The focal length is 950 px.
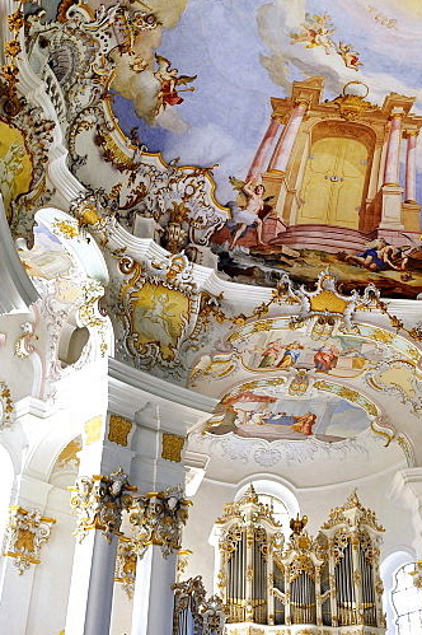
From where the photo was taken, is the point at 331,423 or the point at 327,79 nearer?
the point at 327,79

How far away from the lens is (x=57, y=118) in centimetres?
1514

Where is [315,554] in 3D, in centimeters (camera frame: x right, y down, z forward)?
(210, 464, 1938)

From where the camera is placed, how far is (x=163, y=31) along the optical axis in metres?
16.3

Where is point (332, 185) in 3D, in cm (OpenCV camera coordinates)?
(241, -263, 1867)

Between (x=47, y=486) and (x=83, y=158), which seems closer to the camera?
(x=83, y=158)

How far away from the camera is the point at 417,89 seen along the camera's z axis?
1759cm

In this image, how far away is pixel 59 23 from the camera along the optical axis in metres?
14.7

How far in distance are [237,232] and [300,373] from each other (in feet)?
11.9

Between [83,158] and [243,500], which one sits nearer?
[83,158]

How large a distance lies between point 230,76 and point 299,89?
1.40 meters

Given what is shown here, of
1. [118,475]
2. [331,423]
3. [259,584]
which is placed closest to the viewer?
[118,475]

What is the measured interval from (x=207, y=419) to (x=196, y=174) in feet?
14.9

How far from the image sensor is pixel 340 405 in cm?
2196

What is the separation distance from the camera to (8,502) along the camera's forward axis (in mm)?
19056

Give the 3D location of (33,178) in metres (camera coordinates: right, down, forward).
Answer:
(-2.72, -2.14, 14.72)

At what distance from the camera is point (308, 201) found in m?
18.8

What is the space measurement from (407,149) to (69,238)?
22.4 ft

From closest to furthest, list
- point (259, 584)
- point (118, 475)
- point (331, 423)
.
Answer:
point (118, 475) < point (259, 584) < point (331, 423)

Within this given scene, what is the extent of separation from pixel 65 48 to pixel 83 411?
21.2ft

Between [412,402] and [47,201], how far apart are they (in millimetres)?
9319

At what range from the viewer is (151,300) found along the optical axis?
57.5ft

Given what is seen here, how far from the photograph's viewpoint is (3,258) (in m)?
12.7
